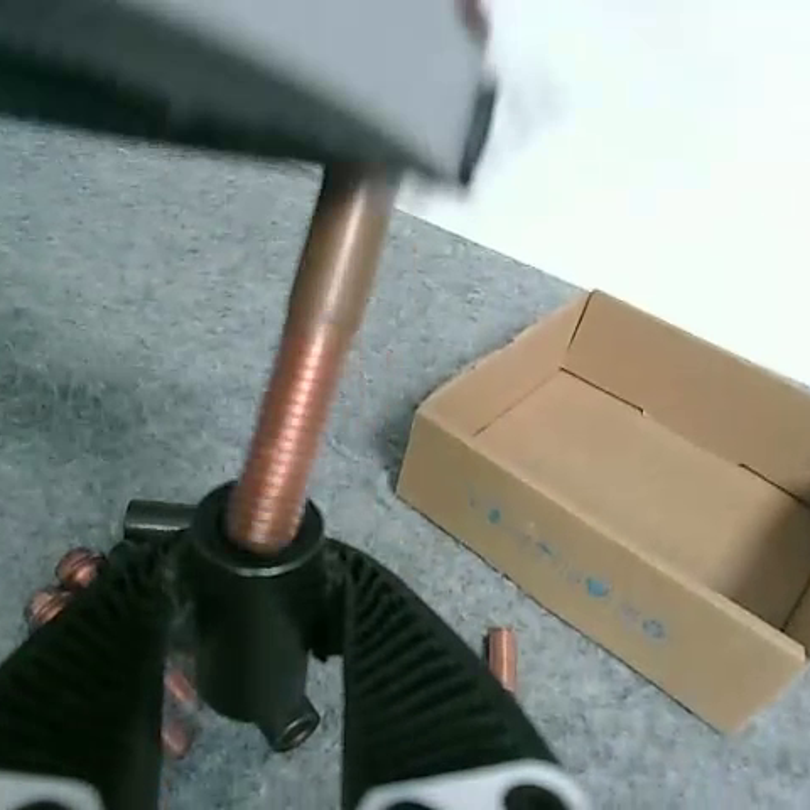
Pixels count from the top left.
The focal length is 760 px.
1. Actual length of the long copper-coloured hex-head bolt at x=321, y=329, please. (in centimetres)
About 5.4 cm
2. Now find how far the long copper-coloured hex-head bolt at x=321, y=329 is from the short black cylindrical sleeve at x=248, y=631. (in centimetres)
About 4.6 cm
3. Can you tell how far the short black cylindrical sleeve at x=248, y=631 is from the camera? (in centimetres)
About 11.1 cm
